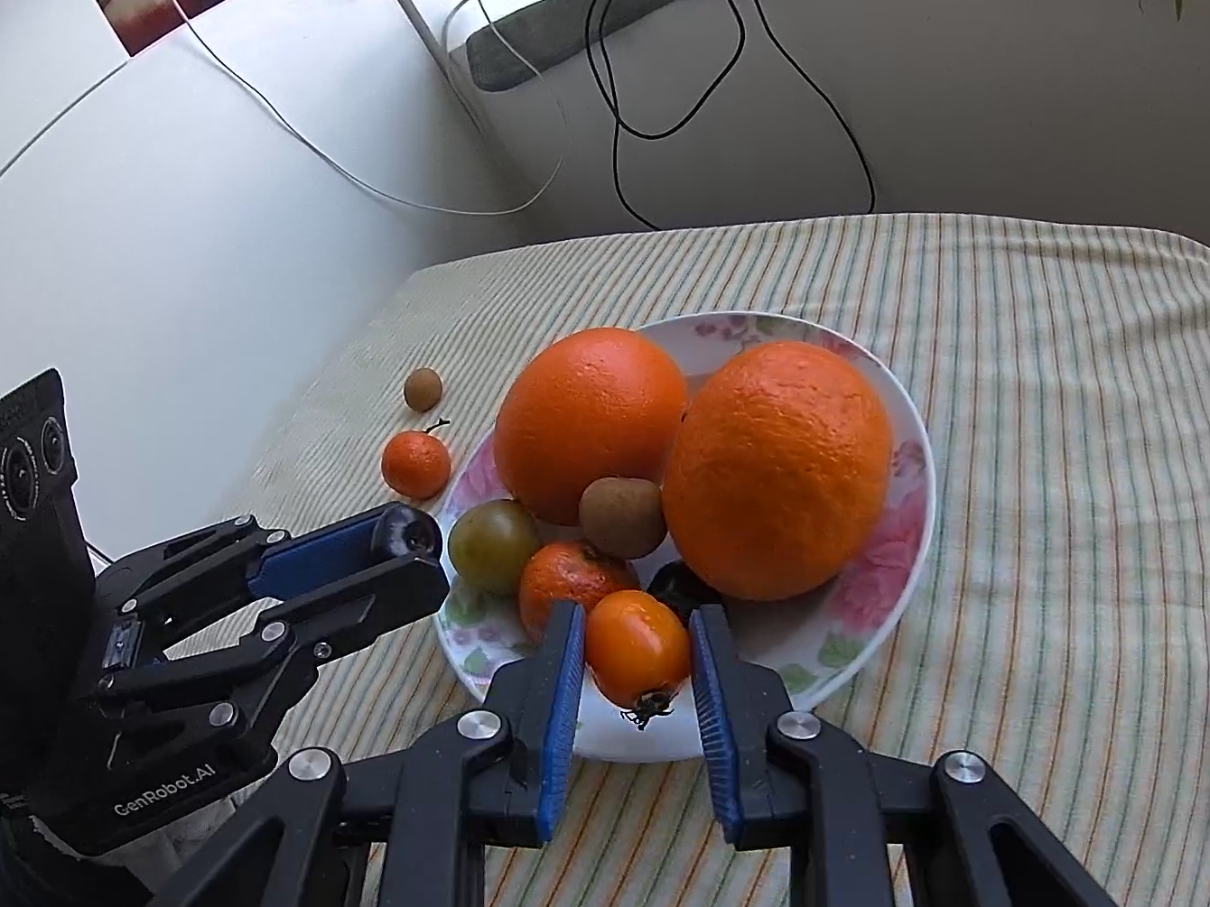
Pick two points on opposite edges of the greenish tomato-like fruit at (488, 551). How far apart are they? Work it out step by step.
True size ≈ 3.3 cm
Opposite edges: (469, 587), (514, 503)
Size in the image = √((514 − 469)² + (587 − 503)²) = 95 px
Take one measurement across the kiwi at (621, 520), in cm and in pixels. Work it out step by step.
True size ≈ 2.5 cm
Opposite edges: (617, 477), (626, 560)
Size in the image = √((626 − 617)² + (560 − 477)²) = 83 px
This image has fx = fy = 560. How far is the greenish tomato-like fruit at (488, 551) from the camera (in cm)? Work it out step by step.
Distance from the camera = focal length × true size ÷ size in the image = 560 × 3.3 ÷ 95 = 19.5 cm
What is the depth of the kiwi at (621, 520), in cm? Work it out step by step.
Distance from the camera = focal length × true size ÷ size in the image = 560 × 2.5 ÷ 83 = 16.9 cm
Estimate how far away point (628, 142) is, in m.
0.494
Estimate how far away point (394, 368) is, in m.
0.395
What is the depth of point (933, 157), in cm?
37.1
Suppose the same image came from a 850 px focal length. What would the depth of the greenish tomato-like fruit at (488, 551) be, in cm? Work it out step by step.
Distance from the camera = focal length × true size ÷ size in the image = 850 × 3.3 ÷ 95 = 29.5 cm
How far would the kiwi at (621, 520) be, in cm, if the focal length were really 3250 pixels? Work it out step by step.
Distance from the camera = focal length × true size ÷ size in the image = 3250 × 2.5 ÷ 83 = 97.9 cm
